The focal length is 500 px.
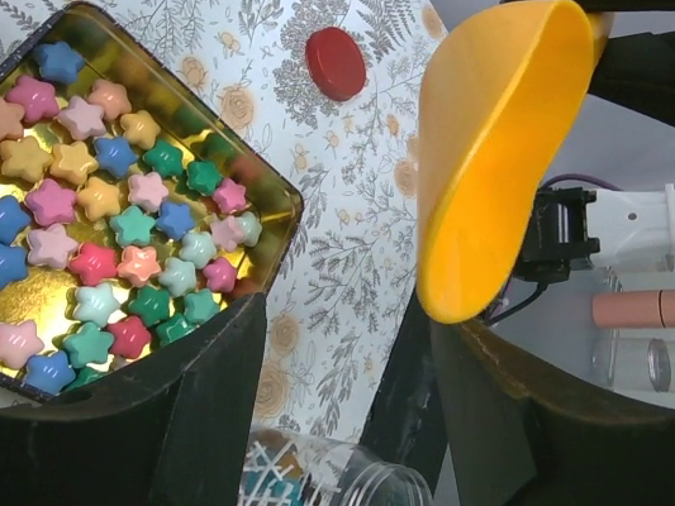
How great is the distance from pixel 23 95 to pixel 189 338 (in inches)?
8.54

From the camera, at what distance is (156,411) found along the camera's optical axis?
6.9 centimetres

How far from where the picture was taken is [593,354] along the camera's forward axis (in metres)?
0.826

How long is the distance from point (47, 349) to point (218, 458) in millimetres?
200

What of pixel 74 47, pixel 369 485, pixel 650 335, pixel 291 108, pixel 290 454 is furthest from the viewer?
pixel 650 335

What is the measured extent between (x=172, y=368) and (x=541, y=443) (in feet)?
0.200

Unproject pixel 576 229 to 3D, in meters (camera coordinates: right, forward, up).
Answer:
(0.218, 0.444, 0.021)

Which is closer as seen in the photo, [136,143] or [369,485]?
[369,485]

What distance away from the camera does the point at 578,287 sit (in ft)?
2.675

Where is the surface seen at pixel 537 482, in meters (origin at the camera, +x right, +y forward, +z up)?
(0.026, 0.063, -0.029)

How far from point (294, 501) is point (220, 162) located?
0.216m

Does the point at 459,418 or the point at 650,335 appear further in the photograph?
the point at 650,335

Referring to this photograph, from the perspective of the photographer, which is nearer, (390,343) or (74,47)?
(74,47)

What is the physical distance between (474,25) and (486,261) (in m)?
0.077

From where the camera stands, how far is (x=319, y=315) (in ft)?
1.313

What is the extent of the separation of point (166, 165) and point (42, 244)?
0.278 feet

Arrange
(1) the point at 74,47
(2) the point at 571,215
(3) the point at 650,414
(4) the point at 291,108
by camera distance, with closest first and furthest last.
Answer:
1. (3) the point at 650,414
2. (1) the point at 74,47
3. (4) the point at 291,108
4. (2) the point at 571,215

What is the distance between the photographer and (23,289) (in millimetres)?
251

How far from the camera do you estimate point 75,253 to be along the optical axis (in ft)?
0.882

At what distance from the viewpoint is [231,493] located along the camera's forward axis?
0.110m

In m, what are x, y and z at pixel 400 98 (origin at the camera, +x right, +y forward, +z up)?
(0.067, 0.517, 0.163)

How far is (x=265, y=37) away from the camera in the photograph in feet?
1.292

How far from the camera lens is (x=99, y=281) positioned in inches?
10.66
